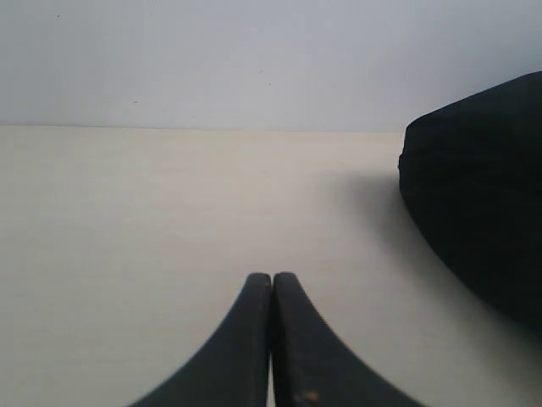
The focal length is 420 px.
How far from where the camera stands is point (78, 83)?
0.640m

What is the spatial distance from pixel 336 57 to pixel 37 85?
45.6 cm

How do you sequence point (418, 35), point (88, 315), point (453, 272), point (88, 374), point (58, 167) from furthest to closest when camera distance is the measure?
1. point (418, 35)
2. point (58, 167)
3. point (453, 272)
4. point (88, 315)
5. point (88, 374)

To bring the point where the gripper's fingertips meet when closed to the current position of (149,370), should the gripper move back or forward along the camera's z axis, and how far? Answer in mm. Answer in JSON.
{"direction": "forward", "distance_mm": 189}

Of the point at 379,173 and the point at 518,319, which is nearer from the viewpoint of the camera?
the point at 518,319

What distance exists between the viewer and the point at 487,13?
630 millimetres

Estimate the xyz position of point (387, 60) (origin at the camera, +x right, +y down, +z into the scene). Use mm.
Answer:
(184, -197, 658)

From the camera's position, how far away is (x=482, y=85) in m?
0.697

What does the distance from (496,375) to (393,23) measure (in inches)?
19.31

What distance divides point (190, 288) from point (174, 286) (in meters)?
0.015

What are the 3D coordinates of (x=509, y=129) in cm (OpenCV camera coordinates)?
(21.0, -5.0, 37.0)

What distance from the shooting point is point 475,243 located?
38.8cm

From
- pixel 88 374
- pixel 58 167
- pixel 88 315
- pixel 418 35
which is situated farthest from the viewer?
pixel 418 35

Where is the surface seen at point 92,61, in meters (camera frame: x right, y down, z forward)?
(-0.262, -0.185, 0.624)

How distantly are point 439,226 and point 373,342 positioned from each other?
155 millimetres

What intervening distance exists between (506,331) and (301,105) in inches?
17.40

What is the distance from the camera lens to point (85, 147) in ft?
1.993

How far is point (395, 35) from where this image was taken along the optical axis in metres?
0.637

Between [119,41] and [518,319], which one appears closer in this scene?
[518,319]

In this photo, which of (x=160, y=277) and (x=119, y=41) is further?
(x=119, y=41)

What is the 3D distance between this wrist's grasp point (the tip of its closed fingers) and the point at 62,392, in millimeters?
249

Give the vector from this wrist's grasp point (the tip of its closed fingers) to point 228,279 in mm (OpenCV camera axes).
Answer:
(-41, 54, 274)

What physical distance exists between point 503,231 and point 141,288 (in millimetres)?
320

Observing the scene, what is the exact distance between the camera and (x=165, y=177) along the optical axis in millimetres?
546

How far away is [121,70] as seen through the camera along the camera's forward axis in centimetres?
63.4

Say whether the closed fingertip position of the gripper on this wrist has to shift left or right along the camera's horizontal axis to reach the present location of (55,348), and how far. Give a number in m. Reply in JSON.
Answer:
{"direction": "left", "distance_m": 0.165}

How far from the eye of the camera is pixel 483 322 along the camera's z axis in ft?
1.219
